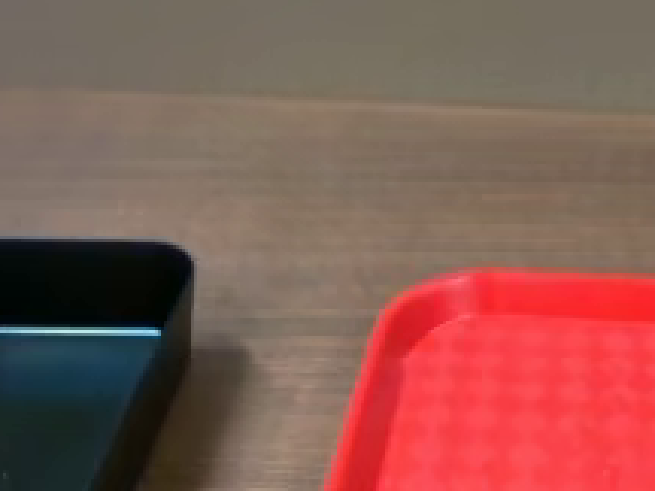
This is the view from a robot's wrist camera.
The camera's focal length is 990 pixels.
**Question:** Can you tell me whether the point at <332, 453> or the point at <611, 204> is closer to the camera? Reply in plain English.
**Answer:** The point at <332, 453> is the nearer one.

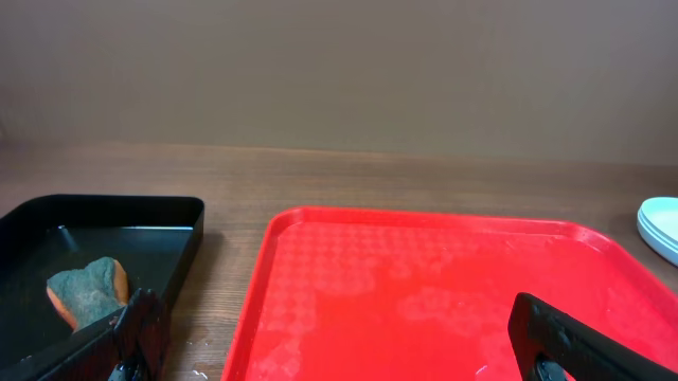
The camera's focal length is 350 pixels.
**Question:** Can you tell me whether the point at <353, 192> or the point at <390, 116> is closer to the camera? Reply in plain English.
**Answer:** The point at <353, 192> is the nearer one.

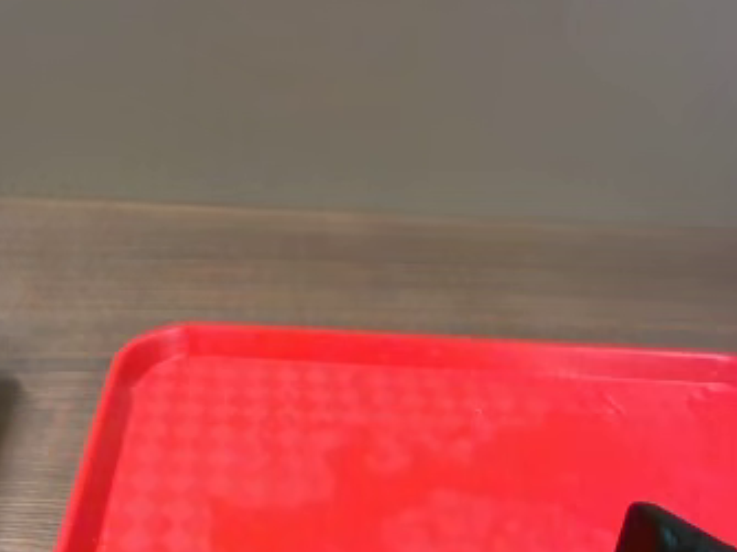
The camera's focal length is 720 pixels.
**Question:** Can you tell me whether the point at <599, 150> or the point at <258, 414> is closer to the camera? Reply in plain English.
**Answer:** The point at <258, 414> is the nearer one.

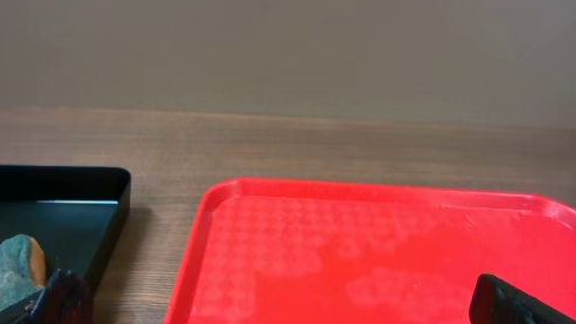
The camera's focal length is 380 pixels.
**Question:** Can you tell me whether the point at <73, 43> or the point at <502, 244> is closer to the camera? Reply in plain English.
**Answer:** The point at <502, 244> is the nearer one.

